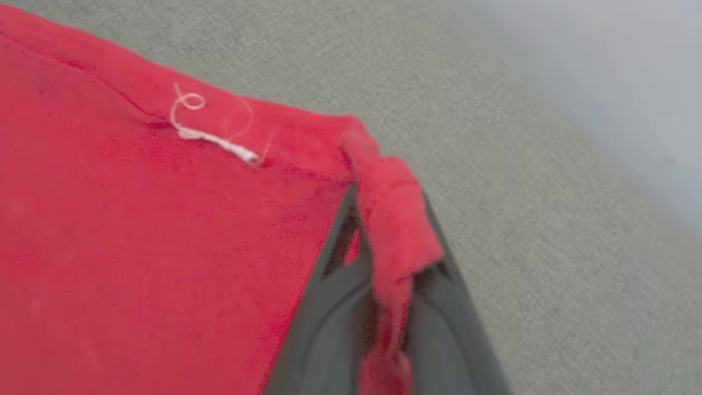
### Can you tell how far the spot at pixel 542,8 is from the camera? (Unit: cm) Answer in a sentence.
Looking through the camera, the spot at pixel 542,8 is about 48.5 centimeters away.

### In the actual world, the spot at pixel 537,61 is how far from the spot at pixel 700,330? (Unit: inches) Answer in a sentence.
A string stretched from the spot at pixel 537,61 to the spot at pixel 700,330 would measure 11.6 inches.

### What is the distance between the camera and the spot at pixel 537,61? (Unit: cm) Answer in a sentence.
The spot at pixel 537,61 lies at roughly 52.7 centimeters from the camera.

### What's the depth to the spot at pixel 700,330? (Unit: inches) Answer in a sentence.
Relative to the camera, the spot at pixel 700,330 sits at a depth of 13.6 inches.

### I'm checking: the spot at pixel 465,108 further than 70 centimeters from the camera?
Nope.

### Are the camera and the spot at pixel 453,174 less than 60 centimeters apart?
Yep.

